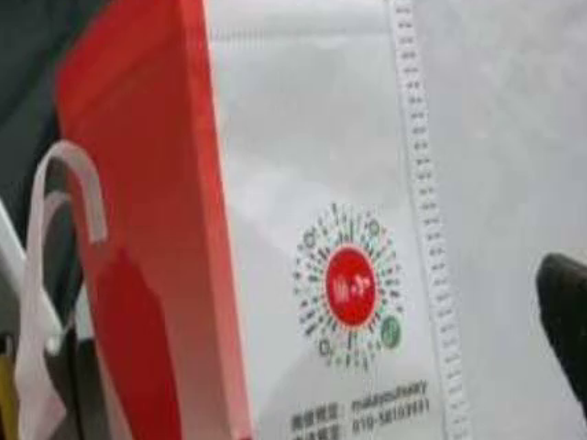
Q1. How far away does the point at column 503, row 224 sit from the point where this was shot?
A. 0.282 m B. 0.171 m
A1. A. 0.282 m

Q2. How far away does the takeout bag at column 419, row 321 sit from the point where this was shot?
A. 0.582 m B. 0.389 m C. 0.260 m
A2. C. 0.260 m

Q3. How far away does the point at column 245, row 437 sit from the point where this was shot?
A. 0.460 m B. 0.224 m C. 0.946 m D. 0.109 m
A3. B. 0.224 m

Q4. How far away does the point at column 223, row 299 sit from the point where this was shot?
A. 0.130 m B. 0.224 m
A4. B. 0.224 m

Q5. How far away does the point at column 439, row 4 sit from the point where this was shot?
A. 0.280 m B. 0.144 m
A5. A. 0.280 m

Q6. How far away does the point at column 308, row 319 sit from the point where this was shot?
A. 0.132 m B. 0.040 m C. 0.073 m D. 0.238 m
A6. D. 0.238 m

